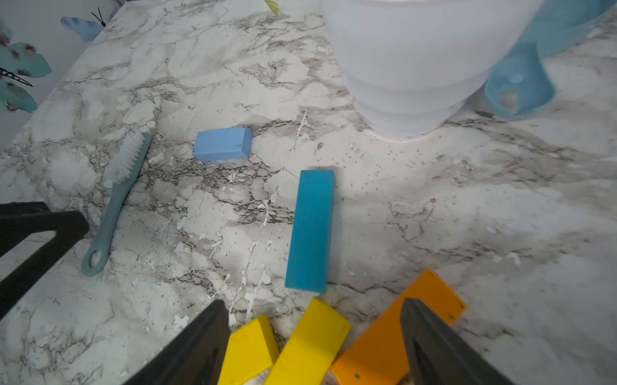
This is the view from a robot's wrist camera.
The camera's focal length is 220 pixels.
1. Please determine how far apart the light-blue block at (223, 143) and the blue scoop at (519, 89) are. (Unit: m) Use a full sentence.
distance from the light-blue block at (223, 143) to the blue scoop at (519, 89) is roughly 0.247 m
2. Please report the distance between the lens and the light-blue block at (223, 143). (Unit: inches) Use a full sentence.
Measured from the camera, the light-blue block at (223, 143) is 8.8 in away.
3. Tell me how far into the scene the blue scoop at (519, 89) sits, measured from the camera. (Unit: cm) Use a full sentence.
From the viewpoint of this photo, the blue scoop at (519, 89) is 15.0 cm away.
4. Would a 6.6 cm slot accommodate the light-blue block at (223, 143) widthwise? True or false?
true
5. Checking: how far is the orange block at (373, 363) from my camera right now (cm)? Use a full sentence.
In camera coordinates, the orange block at (373, 363) has a depth of 13.6 cm.
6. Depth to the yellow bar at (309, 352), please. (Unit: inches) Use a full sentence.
The yellow bar at (309, 352) sits 5.7 in from the camera.
